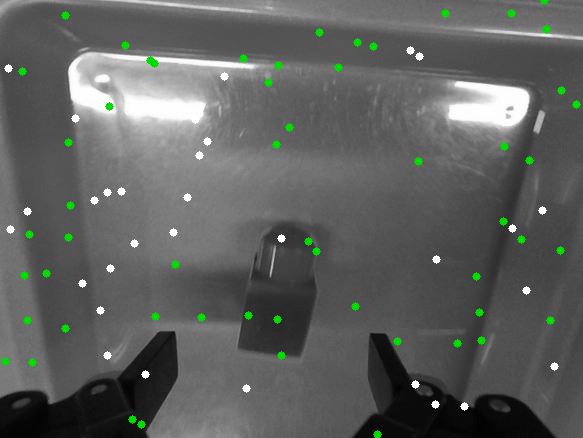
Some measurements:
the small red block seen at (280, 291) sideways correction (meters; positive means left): -0.004
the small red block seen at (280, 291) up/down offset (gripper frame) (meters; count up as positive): +0.034
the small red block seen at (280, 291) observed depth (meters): 0.151
